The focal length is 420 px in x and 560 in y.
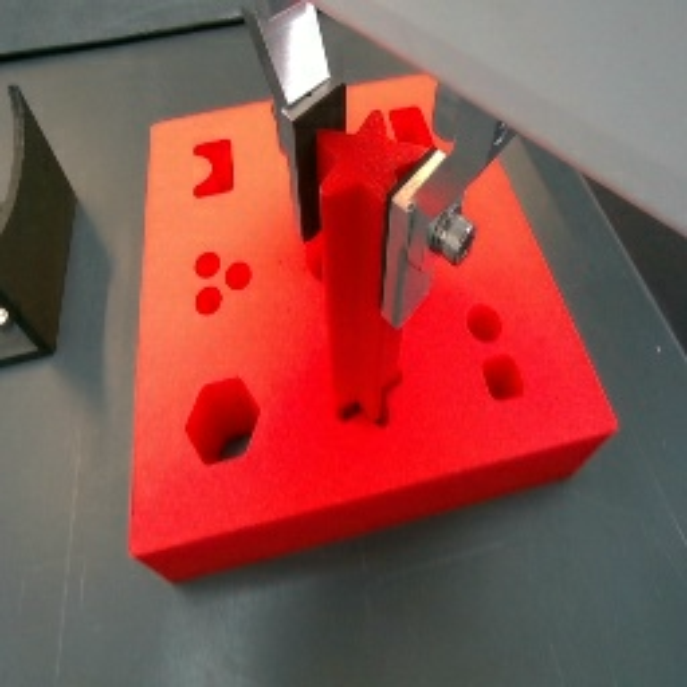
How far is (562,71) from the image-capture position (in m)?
0.063

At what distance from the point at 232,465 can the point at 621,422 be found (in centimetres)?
22.6

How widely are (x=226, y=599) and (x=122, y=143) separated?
0.996 feet

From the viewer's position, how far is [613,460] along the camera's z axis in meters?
0.239

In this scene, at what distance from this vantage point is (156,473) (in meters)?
0.191

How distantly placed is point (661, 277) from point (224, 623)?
315 millimetres

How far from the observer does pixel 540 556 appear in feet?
0.717

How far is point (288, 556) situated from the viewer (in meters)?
0.221

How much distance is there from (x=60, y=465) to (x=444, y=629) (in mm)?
226

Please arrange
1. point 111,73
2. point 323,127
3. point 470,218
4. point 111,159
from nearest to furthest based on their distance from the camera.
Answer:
point 323,127 → point 470,218 → point 111,159 → point 111,73

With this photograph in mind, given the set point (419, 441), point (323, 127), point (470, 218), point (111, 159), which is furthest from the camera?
point (111, 159)

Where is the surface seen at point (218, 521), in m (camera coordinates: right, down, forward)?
(-0.051, 0.058, 0.182)

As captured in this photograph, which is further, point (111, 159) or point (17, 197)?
point (111, 159)

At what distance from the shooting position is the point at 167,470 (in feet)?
0.627

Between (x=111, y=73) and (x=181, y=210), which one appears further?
(x=111, y=73)

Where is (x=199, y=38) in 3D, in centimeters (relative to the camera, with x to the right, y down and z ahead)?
(-14.0, -23.6, 42.8)

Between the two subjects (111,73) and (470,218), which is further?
(111,73)

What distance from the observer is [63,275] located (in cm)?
29.9

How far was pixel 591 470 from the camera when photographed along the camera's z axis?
23.7 cm

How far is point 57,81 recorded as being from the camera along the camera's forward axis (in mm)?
403

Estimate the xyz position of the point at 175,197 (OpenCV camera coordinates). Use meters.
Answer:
(-0.101, -0.070, 0.265)

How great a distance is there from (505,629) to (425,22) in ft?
0.688

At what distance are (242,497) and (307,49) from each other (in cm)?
13.6
